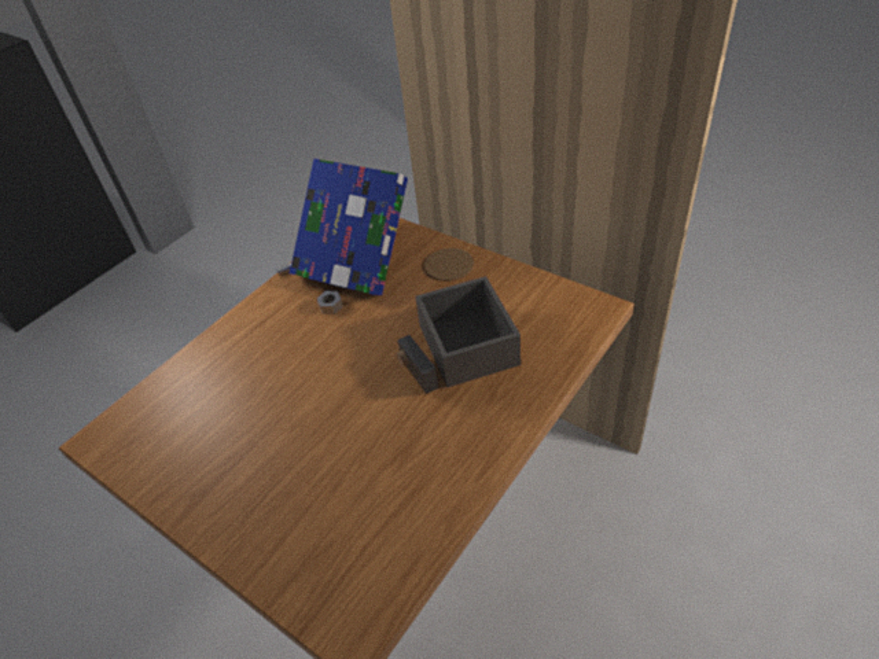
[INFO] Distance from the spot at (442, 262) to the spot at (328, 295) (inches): 9
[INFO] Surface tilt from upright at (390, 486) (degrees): 90
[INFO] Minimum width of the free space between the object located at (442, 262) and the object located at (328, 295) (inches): 7
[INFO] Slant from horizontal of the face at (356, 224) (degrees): 45
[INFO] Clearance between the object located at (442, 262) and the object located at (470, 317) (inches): 3
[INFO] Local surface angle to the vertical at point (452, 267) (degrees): 90
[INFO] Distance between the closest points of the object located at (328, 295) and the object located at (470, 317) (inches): 6
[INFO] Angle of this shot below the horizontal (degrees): 45
